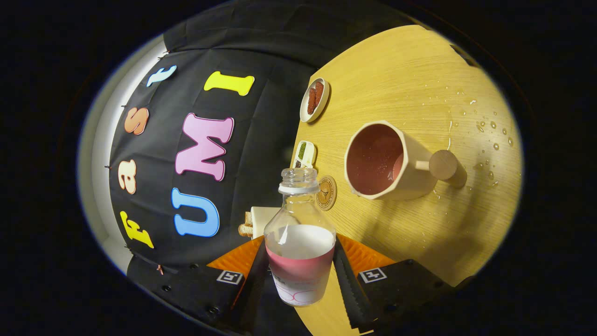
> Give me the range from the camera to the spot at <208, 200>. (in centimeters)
63.2 cm.
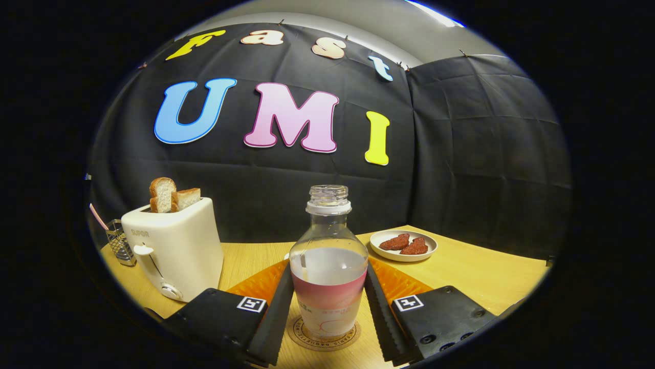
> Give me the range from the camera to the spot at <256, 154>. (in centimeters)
46.2 cm.
